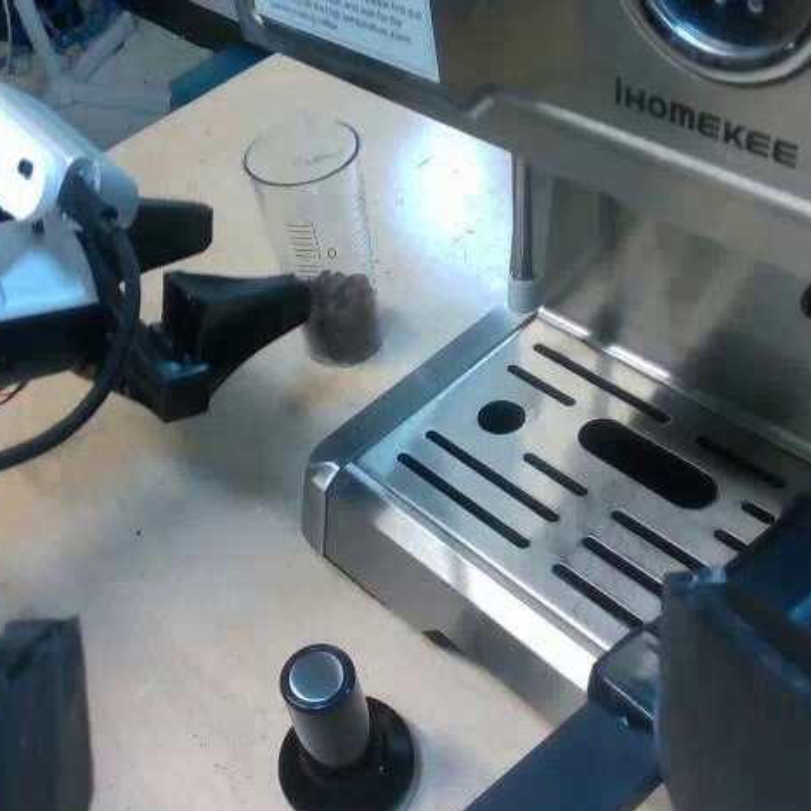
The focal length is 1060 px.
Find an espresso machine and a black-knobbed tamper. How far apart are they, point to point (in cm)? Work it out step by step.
Espresso machine: pixel (700, 123), depth ~ 19.2 cm
Black-knobbed tamper: pixel (342, 728), depth ~ 34.6 cm
Offset in the image plane ~ 16.6 cm
Depth offset = 34.6 - 19.2 = 15.4 cm
Straight-line distance = sqrt(offset in the image plane**2 + depth offset**2) = sqrt(16.6**2 + 15.4**2) = 22.6 cm
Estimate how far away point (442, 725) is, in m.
0.40
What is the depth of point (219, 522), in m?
0.48
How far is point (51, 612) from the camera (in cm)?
46.0
